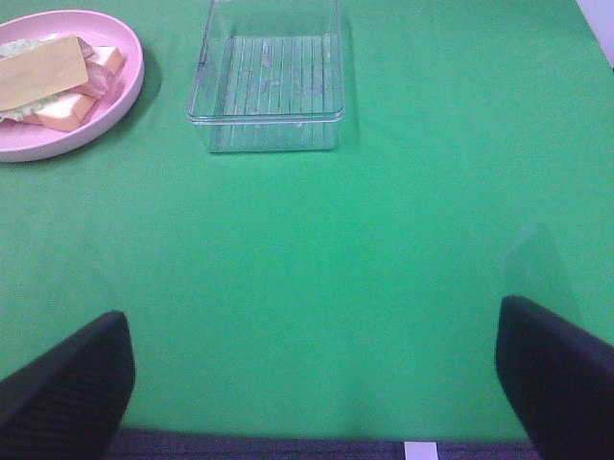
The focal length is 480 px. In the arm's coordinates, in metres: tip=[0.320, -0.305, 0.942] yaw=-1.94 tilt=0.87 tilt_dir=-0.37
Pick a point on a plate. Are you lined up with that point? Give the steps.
Plate: at (24, 143)
Spot straight below the gripper: (296, 422)
Error right in the picture ≈ -0.252 m
Error up in the picture ≈ 0.241 m
Picture right, in the arm's axes = (cos(yaw), sin(yaw)) = (cos(-1.94), sin(-1.94)) = (-0.361, -0.933)
Picture up, in the arm's axes = (-sin(yaw), cos(yaw)) = (0.933, -0.361)
Move = error right · picture right + error up · picture up = -0.252 · (-0.361, -0.933) + 0.241 · (0.933, -0.361) = (0.316, 0.148) m
New position = tip + move = (0.320, -0.305) + (0.316, 0.148) = (0.636, -0.157) m
Distance to move = √(0.316² + 0.148²) = 0.349 m
Lined up (within 0.02 m)? 0.349 ≥ 0.02, so no
